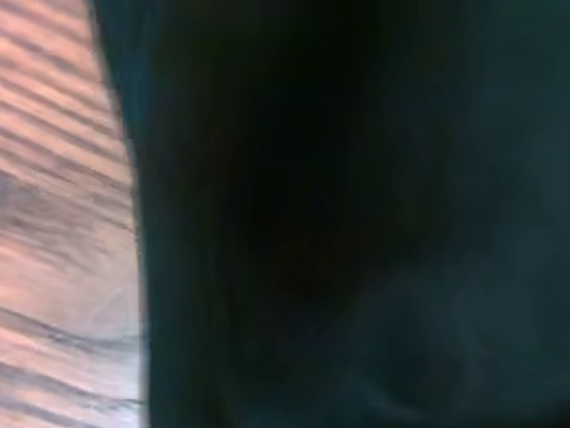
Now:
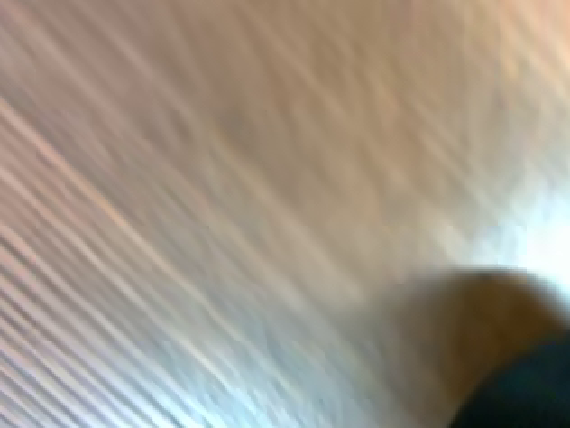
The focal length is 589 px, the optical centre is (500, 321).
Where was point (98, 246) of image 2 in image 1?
out of view
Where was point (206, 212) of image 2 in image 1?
out of view
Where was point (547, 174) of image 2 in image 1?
out of view
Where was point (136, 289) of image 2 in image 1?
out of view
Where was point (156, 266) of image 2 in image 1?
out of view
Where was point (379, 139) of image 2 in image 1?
out of view
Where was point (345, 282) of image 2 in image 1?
out of view
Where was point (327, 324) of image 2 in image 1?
out of view
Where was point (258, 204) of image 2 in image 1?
out of view
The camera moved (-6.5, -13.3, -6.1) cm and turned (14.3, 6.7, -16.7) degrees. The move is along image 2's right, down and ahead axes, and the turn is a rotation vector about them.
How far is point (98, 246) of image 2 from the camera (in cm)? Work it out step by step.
Same point in image 1: out of view, so can't triangulate
Estimated depth ≈ 11.4 cm
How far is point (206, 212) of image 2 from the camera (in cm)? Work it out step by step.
Same point in image 1: out of view, so can't triangulate
Estimated depth ≈ 11.5 cm
